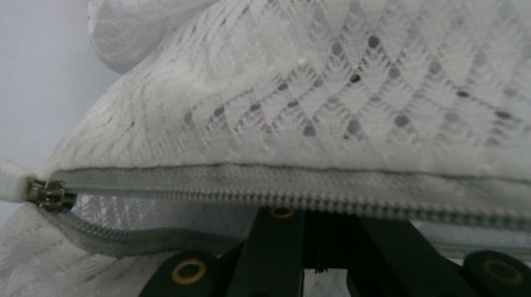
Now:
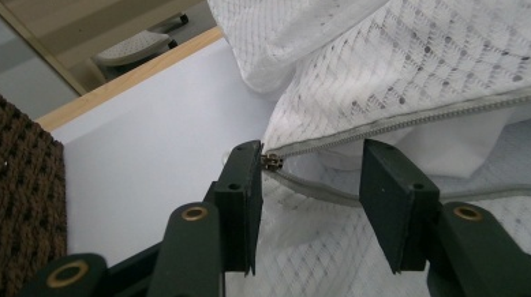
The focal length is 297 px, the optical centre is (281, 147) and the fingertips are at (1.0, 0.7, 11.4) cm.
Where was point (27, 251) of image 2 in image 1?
out of view
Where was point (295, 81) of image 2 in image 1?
[154, 56]
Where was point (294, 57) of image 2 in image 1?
[150, 14]
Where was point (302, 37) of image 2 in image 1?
out of view
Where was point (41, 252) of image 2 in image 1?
out of view
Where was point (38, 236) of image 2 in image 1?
out of view
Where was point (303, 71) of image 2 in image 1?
[167, 43]
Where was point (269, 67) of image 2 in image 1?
[112, 21]
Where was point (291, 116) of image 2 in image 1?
[116, 113]
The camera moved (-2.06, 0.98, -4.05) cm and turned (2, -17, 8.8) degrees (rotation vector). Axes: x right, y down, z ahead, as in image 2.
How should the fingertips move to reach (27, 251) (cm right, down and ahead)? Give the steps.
In image 1: out of view, so can't triangulate
Depth by eye ≈ 15.5 cm
Right of the camera ≈ -13.4 cm
Down from the camera ≈ 5.5 cm
From the fingertips = (right, down, depth) − fingertips = (-13.4, 5.5, 15.5) − (1.0, 0.7, 11.4) = (-14.4, 4.8, 4.1) cm
Is that point where the fingertips would close? no
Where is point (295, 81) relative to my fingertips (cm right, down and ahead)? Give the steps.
In image 1: (154, 56)
Lens distortion: small
Corrected for the turn = (154, 56) rotated by (-2, 17, -8.8) degrees = (239, 86)
Parallax in x = 239 − 295 = -56 px
Pixels from centre = 239 − 281 = -42 px
Depth = (focal length × move right − pixels from centre × move ahead) ÷ parallax = (297 × (-2.06) − (-42) × (-4.05)) ÷ (-56) = (-611.82 − 170.1) ÷ (-56) = -781.92 ÷ (-56) = 14.0 cm
Right of the camera = (x − centre x) × depth ÷ focal length = (295 − 281) × 14.0 ÷ 297 = 0.7 cm
Down from the camera = (y − centre y) × depth ÷ focal length = (81 − 147) × 14.0 ÷ 297 = -3.1 cm
From the fingertips = (right, down, depth) − fingertips = (0.7, -3.1, 14.0) − (1.0, 0.7, 11.4) = (-0.3, -3.8, 2.6) cm
Is that point where the fingertips would close? no
